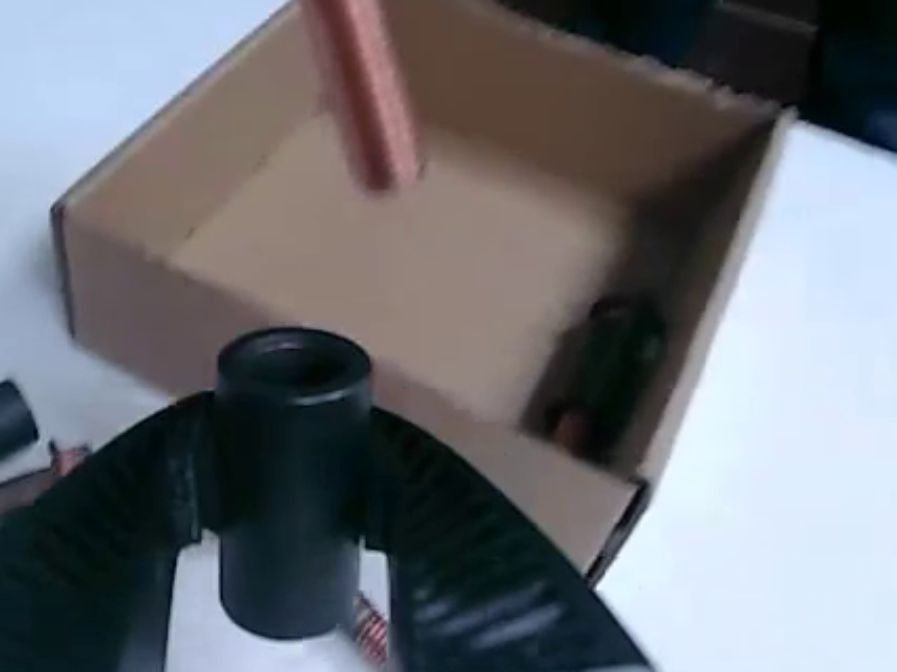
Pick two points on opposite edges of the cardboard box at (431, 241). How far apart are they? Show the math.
Actual size ≈ 16.6 cm
Edge pixels: (141, 130), (707, 348)
Size in the image = √((707 - 141)² + (348 - 130)²) = 607 px
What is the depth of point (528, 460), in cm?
21.9
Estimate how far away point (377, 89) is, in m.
0.113
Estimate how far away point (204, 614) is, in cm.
23.0
